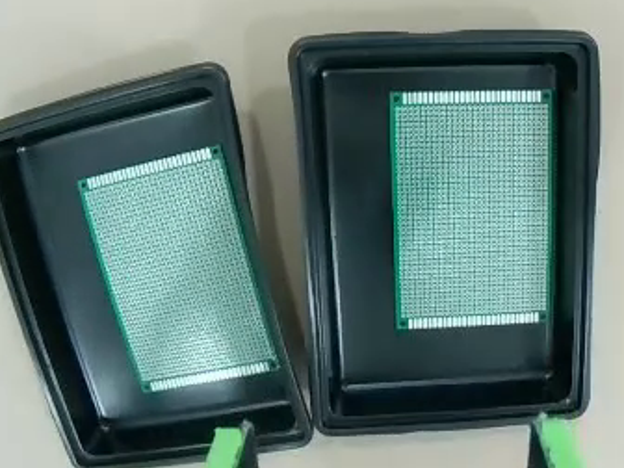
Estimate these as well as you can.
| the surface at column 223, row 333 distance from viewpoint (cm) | 34.3 |
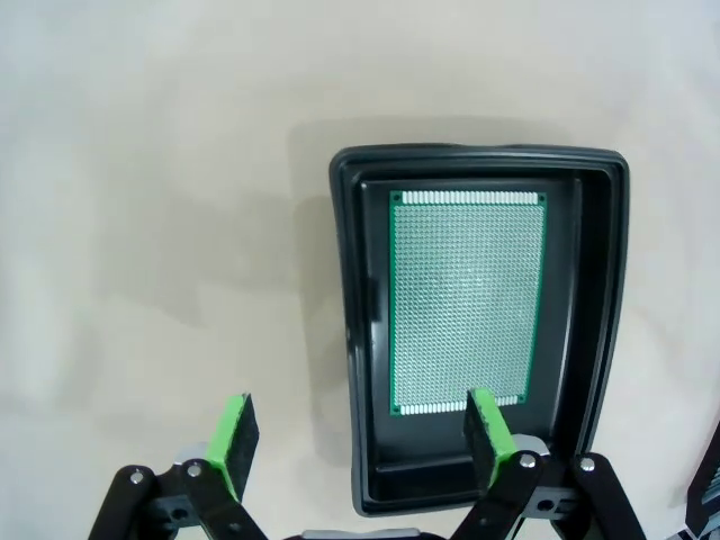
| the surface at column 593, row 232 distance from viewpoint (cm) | 18.2 |
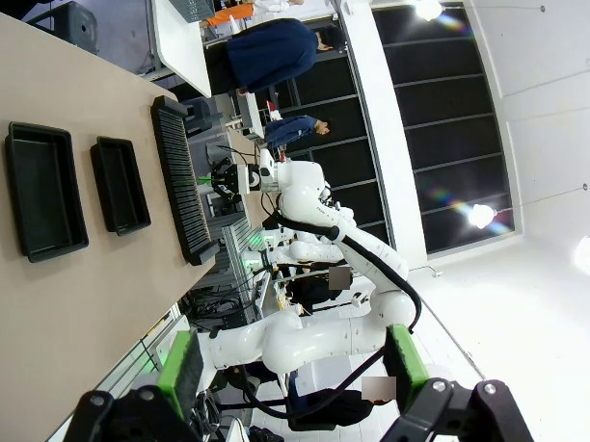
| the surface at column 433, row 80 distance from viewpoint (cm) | 542.3 |
